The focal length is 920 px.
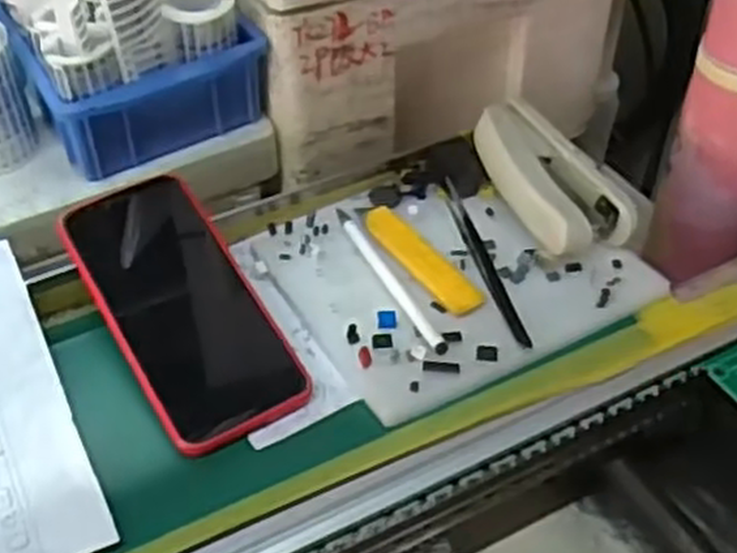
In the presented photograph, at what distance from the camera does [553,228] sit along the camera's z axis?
0.523m

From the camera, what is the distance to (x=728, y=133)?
1.891ft

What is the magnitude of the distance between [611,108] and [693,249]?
15.1 cm

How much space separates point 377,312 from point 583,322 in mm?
112

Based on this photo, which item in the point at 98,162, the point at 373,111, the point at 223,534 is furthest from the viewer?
the point at 373,111

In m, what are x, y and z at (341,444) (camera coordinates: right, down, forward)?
(-0.014, 0.083, 0.454)

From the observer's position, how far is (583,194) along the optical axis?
551mm

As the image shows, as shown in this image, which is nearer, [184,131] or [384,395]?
[384,395]

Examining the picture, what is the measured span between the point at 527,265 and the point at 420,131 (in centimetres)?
15.3

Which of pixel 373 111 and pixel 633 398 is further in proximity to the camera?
pixel 373 111

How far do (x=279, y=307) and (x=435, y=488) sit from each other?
140 mm

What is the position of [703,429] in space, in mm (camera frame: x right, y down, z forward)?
(212, 97, 592)

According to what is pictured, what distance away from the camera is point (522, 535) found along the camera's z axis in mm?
550

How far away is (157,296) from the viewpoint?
75.6cm

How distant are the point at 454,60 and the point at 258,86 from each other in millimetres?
135

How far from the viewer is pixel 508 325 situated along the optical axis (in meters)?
0.497

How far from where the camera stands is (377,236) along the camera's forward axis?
1.800ft

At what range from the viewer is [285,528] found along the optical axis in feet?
1.402

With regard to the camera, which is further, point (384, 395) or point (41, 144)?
point (41, 144)

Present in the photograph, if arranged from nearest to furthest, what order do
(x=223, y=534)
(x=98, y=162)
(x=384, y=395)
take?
1. (x=223, y=534)
2. (x=384, y=395)
3. (x=98, y=162)

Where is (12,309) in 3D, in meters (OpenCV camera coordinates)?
(-0.188, 0.017, 0.481)

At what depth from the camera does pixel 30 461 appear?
1.434 ft

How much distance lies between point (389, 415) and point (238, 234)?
162 mm
